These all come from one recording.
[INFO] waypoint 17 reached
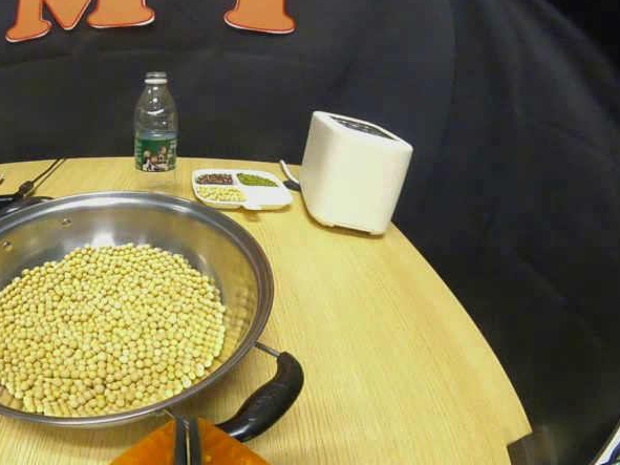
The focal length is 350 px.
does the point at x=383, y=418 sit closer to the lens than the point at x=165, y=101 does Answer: yes
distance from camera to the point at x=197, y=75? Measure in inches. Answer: 27.8 inches
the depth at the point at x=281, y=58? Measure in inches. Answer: 29.4 inches
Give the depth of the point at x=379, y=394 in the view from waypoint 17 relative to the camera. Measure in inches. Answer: 10.1 inches
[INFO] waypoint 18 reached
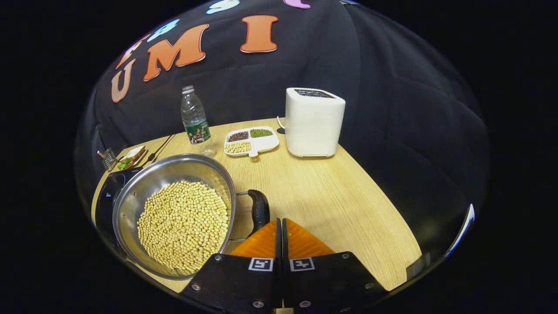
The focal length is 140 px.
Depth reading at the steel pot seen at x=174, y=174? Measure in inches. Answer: 9.9 inches
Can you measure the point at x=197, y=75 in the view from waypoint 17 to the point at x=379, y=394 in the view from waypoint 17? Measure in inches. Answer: 31.5 inches
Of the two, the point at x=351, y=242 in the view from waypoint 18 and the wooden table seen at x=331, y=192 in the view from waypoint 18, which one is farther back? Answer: the wooden table seen at x=331, y=192 in the view from waypoint 18
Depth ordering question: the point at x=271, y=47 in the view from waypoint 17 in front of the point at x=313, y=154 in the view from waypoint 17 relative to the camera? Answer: no
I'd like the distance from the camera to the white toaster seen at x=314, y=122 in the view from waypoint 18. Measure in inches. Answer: 11.1 inches
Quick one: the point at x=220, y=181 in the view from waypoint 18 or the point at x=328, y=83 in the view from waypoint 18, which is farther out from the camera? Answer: the point at x=328, y=83 in the view from waypoint 18
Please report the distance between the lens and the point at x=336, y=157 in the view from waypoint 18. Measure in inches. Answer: 14.1 inches
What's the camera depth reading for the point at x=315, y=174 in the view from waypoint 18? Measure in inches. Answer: 12.0 inches
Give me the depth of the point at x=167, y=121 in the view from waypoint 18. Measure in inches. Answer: 21.3 inches
